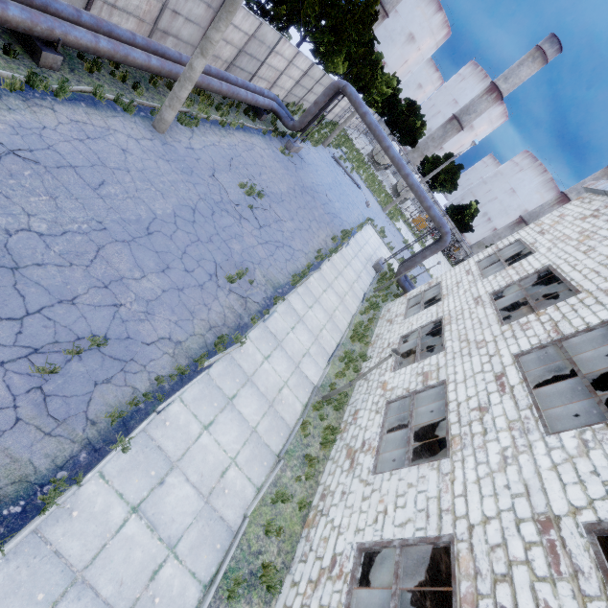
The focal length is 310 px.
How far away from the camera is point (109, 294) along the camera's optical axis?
7063 mm

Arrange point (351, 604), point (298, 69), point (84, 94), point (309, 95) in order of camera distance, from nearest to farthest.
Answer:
point (351, 604) < point (84, 94) < point (298, 69) < point (309, 95)

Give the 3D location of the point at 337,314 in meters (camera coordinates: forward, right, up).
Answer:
(14.62, 1.58, -0.48)

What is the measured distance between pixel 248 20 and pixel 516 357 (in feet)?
66.0

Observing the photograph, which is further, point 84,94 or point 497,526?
point 84,94

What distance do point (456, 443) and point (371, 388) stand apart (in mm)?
4741

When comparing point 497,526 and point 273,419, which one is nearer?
point 497,526

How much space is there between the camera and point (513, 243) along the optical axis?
582 inches

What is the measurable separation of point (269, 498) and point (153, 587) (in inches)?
113

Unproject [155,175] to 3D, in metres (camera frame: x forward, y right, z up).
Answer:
(10.14, -4.90, 4.24)

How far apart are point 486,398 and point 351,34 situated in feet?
98.8

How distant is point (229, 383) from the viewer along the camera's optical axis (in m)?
8.27

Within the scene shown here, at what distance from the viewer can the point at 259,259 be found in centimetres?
1214

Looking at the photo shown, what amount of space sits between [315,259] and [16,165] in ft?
37.2

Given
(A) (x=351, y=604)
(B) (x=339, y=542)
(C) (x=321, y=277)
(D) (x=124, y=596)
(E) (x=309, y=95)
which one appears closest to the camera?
(D) (x=124, y=596)

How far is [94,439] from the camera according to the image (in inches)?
219

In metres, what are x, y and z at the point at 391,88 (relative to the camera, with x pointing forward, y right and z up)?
(54.19, 15.54, 38.11)

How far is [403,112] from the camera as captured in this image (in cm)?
5442

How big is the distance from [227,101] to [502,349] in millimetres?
18628

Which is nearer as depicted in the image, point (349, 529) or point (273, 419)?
point (349, 529)

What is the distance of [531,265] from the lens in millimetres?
11587

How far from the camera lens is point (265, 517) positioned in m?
7.17

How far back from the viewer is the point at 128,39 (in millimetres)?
10846
